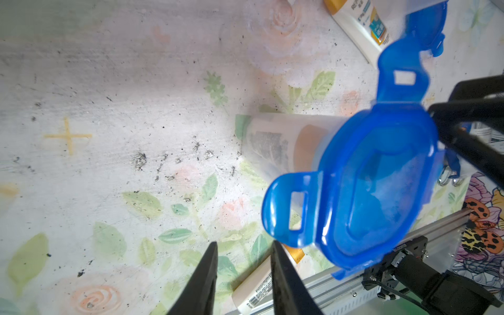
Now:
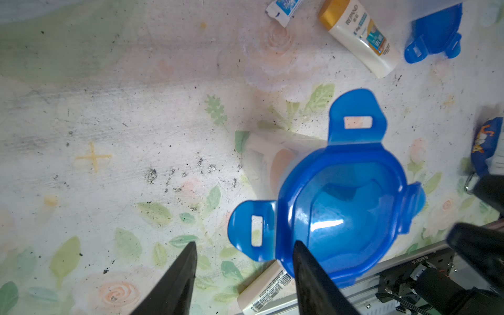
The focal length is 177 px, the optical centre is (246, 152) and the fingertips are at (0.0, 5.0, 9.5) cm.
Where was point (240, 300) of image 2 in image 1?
[235, 297]
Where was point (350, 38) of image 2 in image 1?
[354, 25]
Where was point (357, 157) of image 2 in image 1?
[400, 119]
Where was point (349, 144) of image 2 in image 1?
[394, 103]
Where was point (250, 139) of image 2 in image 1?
[253, 123]
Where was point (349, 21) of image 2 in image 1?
[355, 6]
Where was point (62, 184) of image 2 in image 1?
[24, 169]
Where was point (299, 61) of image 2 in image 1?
[302, 44]
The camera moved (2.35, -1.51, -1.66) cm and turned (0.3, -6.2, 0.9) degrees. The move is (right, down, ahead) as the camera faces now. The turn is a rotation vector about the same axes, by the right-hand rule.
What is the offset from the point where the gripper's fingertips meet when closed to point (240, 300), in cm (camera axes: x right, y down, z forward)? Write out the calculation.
Match in image 1: (235, 297)
Lens distortion: small
With the camera's turn undone = (235, 297) rotated by (-0.3, 6.2, -0.9) degrees = (256, 299)
Disparity in x = 256 - 240 = 16 px
Pixels from centre = 256 - 246 = 10 px
Depth = (focal length * move right - pixels from centre * move ahead) / disparity = (177 * 2.35 - 10 * (-1.66)) / 16 = (415.95 - (-16.6)) / 16 = 432.55 / 16 = 27.0 cm
Right of the camera ~ -0.8 cm
Down from the camera ~ 21.2 cm
Offset = (right, down, depth) - fingertips = (-0.8, 21.2, 27.0) - (0.0, 5.0, 9.5) = (-0.8, 16.2, 17.5) cm
Would closing now pinch that exact spot? no
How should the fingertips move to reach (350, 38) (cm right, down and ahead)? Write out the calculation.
Match in image 1: (354, 25)
Lens distortion: small
With the camera's turn undone = (354, 25) rotated by (-0.3, 6.2, -0.9) degrees = (380, 15)
Disparity in x = 380 - 350 = 30 px
Pixels from centre = 380 - 246 = 134 px
Depth = (focal length * move right - pixels from centre * move ahead) / disparity = (177 * 2.35 - 134 * (-1.66)) / 30 = (415.95 - (-222.44)) / 30 = 638.39 / 30 = 21.3 cm
Right of the camera ~ 12.6 cm
Down from the camera ~ -12.9 cm
Offset = (right, down, depth) - fingertips = (12.6, -12.9, 21.3) - (0.0, 5.0, 9.5) = (12.6, -17.9, 11.8) cm
Would closing now pinch that exact spot? no
